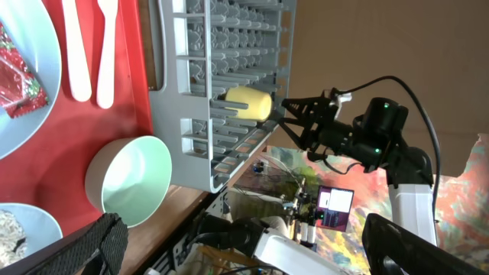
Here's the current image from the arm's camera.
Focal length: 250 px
Tell me the sideways distance I'd have to cover to line up with the white plastic fork seen at <102, 87>.
A: right 16.5 centimeters B: left 16.5 centimeters

B

Tell me the sideways distance I'd have to cover to line up with the small light blue bowl seen at <24, 16>.
A: right 18.4 centimeters B: left 18.4 centimeters

B

in gripper frame, up/down to the small light blue bowl seen at <24, 16>?
A: up 7.3 centimeters B: down 7.3 centimeters

A

If the hand keeps moving straight where it points, how far until the fingertips are level with the white plastic fork seen at <102, 87>?
A: 10.6 centimeters B: 21.2 centimeters C: 42.3 centimeters D: 84.7 centimeters

B

